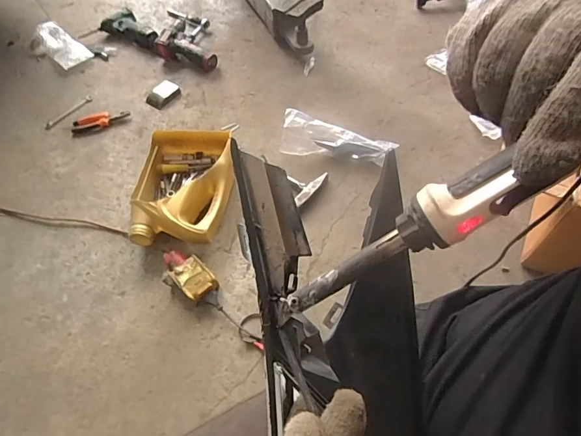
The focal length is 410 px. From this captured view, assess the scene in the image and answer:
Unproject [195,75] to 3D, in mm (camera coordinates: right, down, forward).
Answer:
(-291, -440, 1281)

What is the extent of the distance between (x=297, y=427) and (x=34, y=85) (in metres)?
1.435

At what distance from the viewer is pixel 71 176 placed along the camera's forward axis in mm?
1075

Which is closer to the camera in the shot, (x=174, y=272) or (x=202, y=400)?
(x=202, y=400)

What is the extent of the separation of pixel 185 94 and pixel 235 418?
3.466 feet

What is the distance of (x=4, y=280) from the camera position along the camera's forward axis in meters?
0.922

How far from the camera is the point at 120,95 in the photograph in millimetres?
1241

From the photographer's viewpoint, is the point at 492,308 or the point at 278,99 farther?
the point at 278,99

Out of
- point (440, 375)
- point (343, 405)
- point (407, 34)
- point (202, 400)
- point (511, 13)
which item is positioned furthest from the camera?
point (407, 34)

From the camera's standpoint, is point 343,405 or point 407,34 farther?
point 407,34

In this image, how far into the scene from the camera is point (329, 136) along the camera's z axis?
1.035 metres

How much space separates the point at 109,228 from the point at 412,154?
76.2cm

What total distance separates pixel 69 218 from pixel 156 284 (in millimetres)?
295

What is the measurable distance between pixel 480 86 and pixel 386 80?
1.120m

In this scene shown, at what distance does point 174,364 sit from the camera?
0.796m

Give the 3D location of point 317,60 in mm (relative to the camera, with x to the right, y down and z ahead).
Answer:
(87, -503, 1302)

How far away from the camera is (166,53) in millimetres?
1309

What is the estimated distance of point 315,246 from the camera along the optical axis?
920 millimetres

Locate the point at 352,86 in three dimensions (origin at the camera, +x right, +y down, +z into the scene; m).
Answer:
(0.188, -0.395, 1.214)

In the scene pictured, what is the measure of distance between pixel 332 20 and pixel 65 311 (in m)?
1.205

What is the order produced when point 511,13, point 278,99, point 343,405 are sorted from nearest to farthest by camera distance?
point 511,13
point 343,405
point 278,99

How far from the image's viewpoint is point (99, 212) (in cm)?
100.9

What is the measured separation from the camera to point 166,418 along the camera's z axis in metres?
0.748
